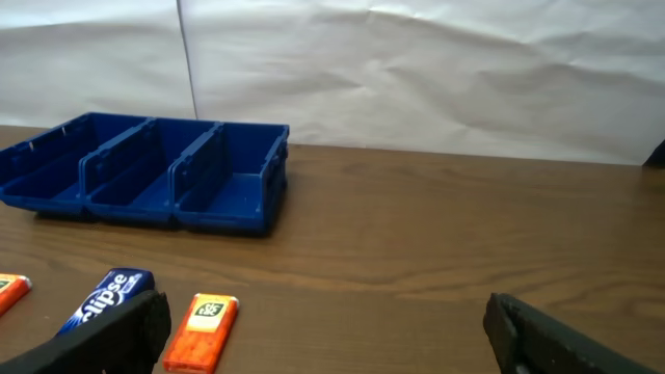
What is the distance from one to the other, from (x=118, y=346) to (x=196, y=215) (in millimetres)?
304

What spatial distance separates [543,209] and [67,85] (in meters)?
0.796

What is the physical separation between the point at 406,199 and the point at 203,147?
0.272 meters

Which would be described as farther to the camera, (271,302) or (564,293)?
(564,293)

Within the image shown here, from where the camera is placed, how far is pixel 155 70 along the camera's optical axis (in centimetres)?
56.6

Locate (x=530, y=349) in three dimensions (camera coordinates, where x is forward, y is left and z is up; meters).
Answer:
(0.080, -0.047, -0.038)

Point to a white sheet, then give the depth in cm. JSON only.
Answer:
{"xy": [417, 72], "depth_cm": 53.8}

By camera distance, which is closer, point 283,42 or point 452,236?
point 452,236

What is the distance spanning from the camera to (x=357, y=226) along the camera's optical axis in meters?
0.412

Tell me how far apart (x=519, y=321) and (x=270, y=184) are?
333 mm

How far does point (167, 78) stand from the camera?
1.875 feet

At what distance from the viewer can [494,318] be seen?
0.316 feet

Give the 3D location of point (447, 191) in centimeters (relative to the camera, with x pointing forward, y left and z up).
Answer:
(49.2, -16.9, -0.2)

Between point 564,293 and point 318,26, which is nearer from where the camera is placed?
point 564,293

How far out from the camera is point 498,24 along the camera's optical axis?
0.495 m

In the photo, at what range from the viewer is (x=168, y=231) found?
1.280ft

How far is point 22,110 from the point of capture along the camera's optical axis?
63.0 centimetres

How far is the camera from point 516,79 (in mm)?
532
